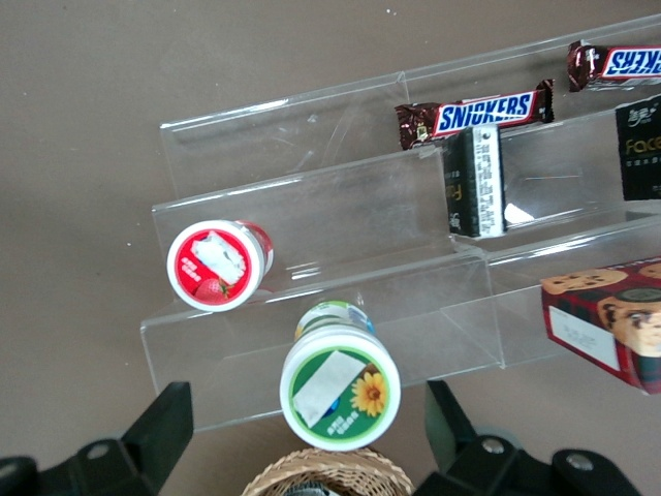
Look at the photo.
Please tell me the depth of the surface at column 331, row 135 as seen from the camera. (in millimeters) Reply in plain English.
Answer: The z-distance from the camera to the surface at column 331, row 135 is 401 mm.
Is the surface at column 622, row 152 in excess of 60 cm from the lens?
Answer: No
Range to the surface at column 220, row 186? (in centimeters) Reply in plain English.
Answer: In this image, the depth of the surface at column 220, row 186 is roughly 40.2 cm.
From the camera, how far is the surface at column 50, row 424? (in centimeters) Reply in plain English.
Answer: Seen from the camera, the surface at column 50, row 424 lies at a depth of 41.5 cm.
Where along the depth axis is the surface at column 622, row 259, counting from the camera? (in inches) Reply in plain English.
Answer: The surface at column 622, row 259 has a depth from the camera of 10.5 in.
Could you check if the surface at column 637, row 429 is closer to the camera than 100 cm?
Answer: Yes
